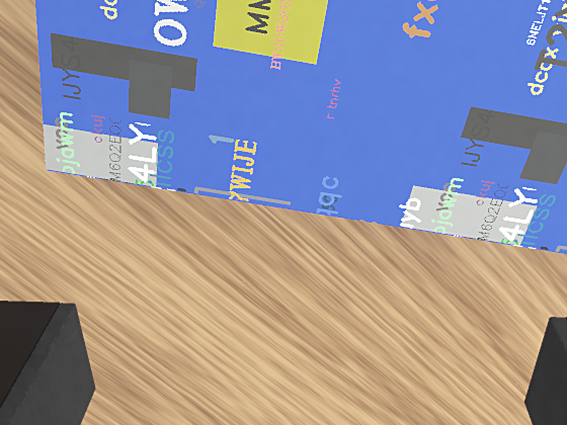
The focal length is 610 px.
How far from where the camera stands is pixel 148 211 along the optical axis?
0.25 m

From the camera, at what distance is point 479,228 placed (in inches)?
8.33

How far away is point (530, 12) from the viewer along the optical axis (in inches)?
6.84

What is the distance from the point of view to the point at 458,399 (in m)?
0.30

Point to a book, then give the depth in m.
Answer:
(372, 88), 0.188 m

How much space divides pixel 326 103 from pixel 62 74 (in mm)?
82

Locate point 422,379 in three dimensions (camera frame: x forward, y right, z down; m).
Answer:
(0.291, 0.067, 0.081)

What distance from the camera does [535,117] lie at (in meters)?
0.19

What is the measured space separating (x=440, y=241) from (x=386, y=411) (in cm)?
10.4

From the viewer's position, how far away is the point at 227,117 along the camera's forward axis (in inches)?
7.70

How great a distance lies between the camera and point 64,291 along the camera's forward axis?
27.4 cm

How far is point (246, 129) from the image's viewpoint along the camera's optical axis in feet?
0.65

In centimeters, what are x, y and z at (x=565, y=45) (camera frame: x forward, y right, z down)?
(17.8, 8.3, -4.9)

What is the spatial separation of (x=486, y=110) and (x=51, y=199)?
171mm
